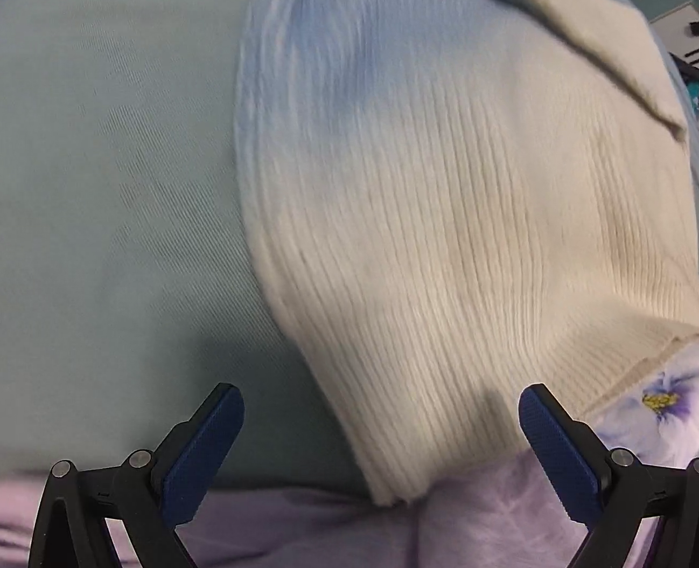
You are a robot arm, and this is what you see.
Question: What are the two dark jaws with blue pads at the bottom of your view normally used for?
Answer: They are normally used for gripping and holding objects.

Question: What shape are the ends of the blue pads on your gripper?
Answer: The ends of the pads are rounded.

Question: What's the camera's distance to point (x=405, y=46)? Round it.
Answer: 14 cm

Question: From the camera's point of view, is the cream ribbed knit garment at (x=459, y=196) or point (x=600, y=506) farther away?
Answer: the cream ribbed knit garment at (x=459, y=196)

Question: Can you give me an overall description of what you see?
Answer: A cream ribbed piece of fabric that shades into blue lies across a grey-green cloth surface. Below it is purple and lilac fabric, with a flower print visible at the right. The two jaws of a gripper with blue pads reach in from the bottom corners.

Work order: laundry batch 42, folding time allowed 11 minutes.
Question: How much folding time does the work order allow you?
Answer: 11 minutes

